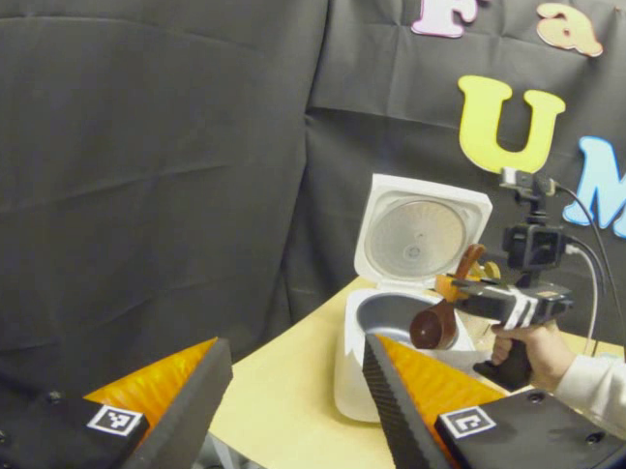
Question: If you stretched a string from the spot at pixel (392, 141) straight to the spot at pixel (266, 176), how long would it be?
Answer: 46.6 cm

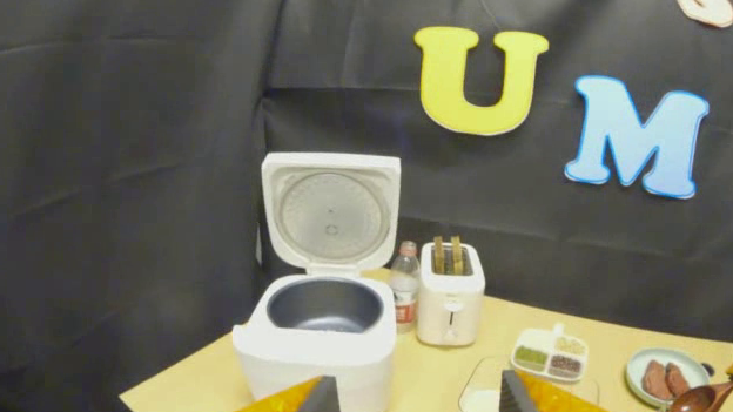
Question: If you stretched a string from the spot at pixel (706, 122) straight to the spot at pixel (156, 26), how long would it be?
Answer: 156.2 cm

